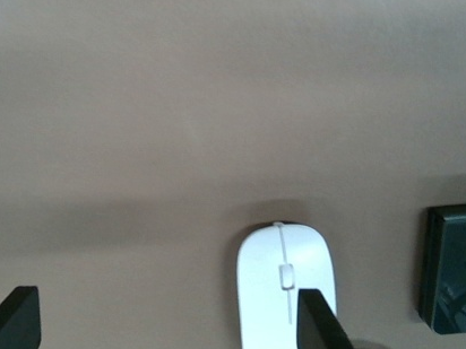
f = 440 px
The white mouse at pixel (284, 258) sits 10.5 cm from the gripper's fingertips.
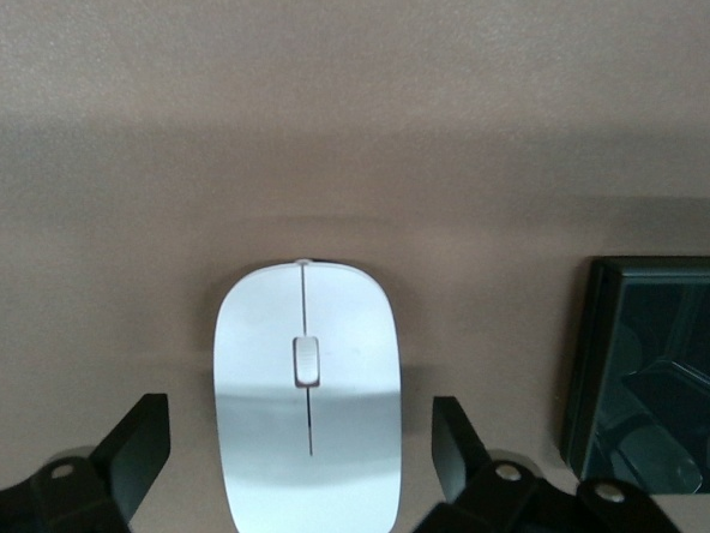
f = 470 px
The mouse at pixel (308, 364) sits 4.0 cm from the gripper's fingertips.
